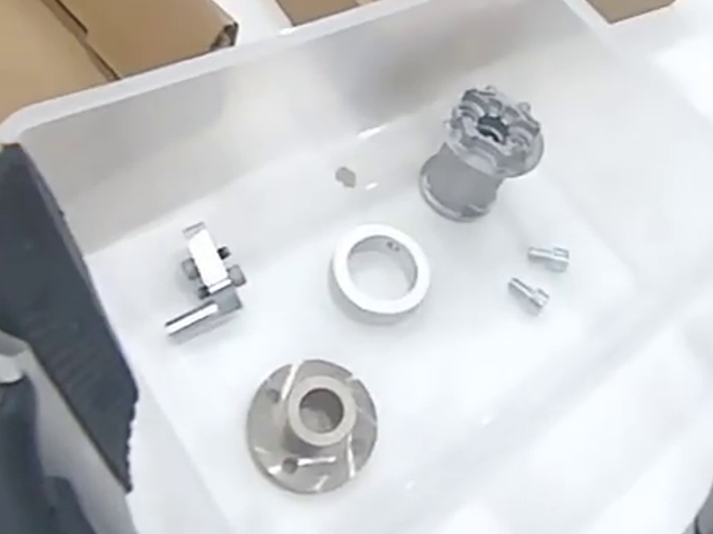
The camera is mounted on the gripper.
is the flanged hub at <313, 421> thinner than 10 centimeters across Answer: yes
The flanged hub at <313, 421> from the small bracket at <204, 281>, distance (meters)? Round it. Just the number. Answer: 0.08
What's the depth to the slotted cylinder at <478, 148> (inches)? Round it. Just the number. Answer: 15
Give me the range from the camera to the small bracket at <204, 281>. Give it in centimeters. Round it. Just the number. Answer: 34
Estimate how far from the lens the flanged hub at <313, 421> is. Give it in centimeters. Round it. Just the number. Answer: 33
